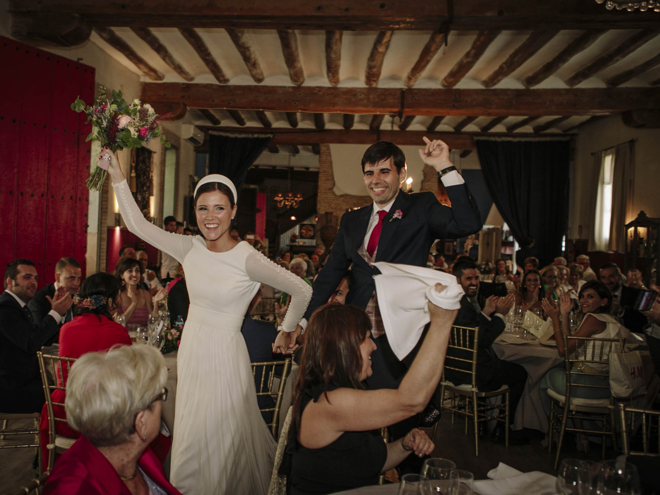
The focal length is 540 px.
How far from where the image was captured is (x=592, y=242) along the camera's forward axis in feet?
39.1

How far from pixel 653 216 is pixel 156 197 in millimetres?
8982

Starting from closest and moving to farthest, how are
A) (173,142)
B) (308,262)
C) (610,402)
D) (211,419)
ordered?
(211,419) → (610,402) → (308,262) → (173,142)

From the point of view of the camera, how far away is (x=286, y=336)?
2.50 m

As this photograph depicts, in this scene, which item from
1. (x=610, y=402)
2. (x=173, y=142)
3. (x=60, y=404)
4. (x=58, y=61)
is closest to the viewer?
(x=60, y=404)

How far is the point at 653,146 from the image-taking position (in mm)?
9530

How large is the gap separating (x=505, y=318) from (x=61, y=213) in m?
4.51

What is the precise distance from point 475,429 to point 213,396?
2616 millimetres

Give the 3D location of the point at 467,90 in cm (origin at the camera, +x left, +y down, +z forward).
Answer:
(-230, -263, 909)

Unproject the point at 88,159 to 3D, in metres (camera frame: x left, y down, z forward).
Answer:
(2.56, -0.93, 5.71)

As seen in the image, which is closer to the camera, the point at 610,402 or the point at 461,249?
the point at 610,402

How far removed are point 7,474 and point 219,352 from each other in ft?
7.49

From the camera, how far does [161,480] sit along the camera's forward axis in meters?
1.53

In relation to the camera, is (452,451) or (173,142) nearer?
(452,451)

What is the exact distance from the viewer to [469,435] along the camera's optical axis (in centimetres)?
474

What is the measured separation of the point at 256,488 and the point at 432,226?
1388mm

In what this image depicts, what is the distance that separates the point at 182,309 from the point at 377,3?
12.2 ft

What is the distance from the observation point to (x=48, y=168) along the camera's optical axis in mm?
5323

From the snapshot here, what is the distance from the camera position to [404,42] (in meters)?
7.47

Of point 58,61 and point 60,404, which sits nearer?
point 60,404

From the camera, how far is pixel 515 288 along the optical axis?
27.7ft

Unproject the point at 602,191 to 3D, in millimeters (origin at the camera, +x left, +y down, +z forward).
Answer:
(-5748, -1175, 11532)

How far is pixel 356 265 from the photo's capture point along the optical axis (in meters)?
2.32
